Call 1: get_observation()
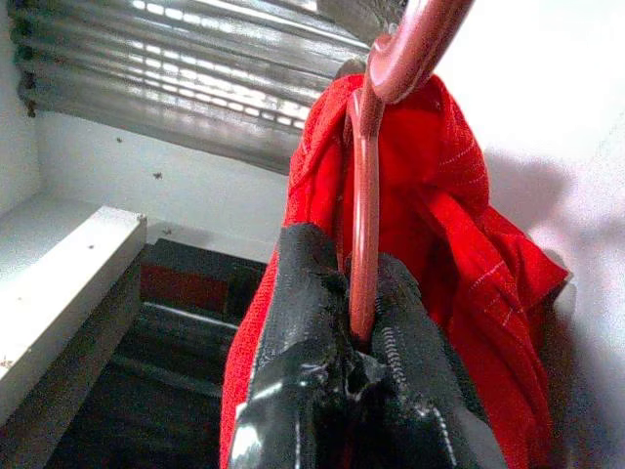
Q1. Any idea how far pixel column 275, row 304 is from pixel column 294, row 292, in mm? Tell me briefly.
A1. approx 4mm

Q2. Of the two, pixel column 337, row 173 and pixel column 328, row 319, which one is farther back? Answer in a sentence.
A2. Pixel column 337, row 173 is farther.

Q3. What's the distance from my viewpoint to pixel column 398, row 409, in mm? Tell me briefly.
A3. 55mm from the camera.

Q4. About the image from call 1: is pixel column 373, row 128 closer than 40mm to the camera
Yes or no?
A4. no

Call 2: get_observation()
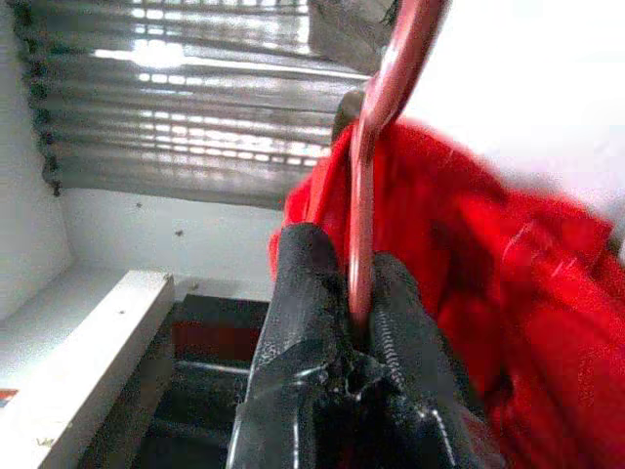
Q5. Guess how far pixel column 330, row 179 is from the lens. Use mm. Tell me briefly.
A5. Roughly 110mm.

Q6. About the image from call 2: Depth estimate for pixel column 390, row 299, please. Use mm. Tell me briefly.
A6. Around 69mm.

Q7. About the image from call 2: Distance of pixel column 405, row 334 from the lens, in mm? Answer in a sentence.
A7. That's 63mm.

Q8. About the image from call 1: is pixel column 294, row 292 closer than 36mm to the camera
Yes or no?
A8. no

